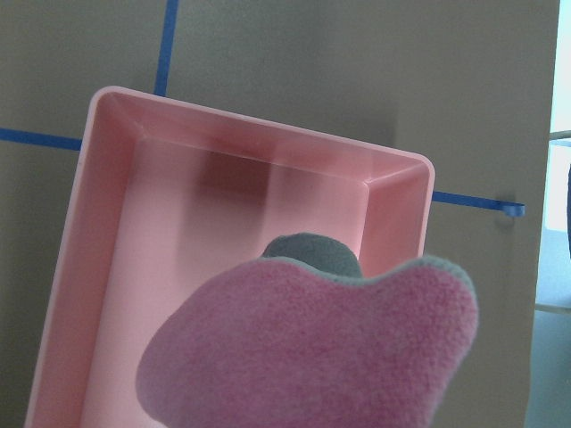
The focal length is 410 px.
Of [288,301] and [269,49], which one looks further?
[269,49]

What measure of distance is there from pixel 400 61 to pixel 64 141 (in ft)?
1.06

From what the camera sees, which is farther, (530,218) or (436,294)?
(530,218)

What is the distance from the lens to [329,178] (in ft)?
1.29

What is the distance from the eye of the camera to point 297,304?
0.435 feet

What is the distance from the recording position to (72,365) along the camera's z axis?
31.3 cm

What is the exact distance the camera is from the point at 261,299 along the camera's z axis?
138mm

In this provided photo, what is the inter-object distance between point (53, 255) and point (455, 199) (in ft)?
1.25

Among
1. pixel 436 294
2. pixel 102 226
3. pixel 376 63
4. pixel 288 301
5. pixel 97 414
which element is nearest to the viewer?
pixel 436 294

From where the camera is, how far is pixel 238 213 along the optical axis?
37.9cm

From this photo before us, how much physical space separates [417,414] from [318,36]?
370 millimetres

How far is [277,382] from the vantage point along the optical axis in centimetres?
12.1

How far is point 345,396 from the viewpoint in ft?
0.37

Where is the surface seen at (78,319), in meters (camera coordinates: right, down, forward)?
(-0.157, 0.081, 0.311)

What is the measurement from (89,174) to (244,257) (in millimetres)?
153

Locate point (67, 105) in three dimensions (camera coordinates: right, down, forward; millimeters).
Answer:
(-191, -94, 359)

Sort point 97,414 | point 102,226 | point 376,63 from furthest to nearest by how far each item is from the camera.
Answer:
point 376,63 → point 97,414 → point 102,226

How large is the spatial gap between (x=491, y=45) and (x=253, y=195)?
29.5 centimetres

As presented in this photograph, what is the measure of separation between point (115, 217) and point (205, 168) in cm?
8.8

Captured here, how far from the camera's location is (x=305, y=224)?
38.9 cm

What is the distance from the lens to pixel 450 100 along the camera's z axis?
16.53 inches

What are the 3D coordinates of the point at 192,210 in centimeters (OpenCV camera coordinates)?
(-8.5, -0.2, 37.2)

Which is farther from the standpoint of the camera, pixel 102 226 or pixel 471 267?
pixel 471 267
